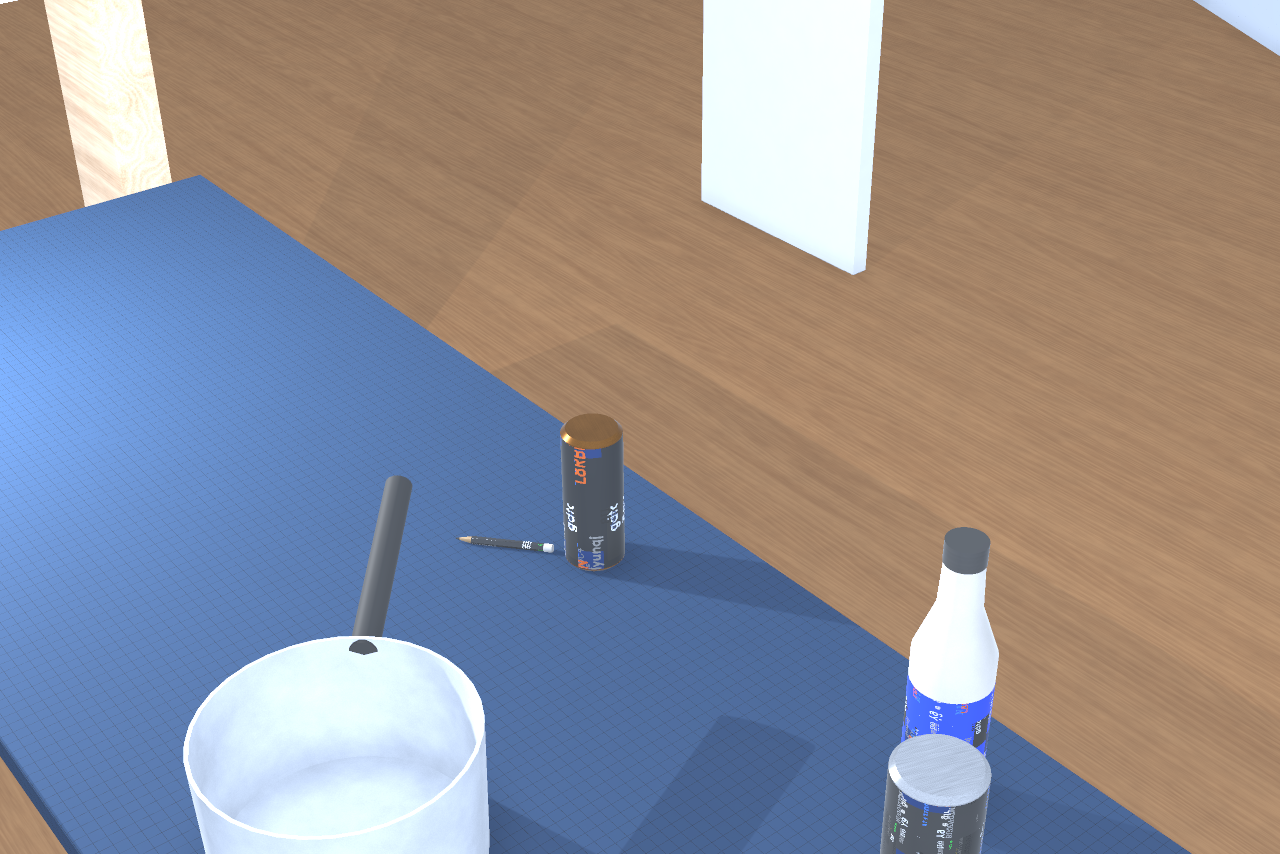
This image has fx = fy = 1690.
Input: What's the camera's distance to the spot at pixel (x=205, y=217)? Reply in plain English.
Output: The distance from the camera to the spot at pixel (x=205, y=217) is 6.9 feet.
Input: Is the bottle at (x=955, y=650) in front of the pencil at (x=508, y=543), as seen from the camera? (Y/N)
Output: Y
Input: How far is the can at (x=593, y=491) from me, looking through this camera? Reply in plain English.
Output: The can at (x=593, y=491) appears at a camera distance of 4.7 feet.
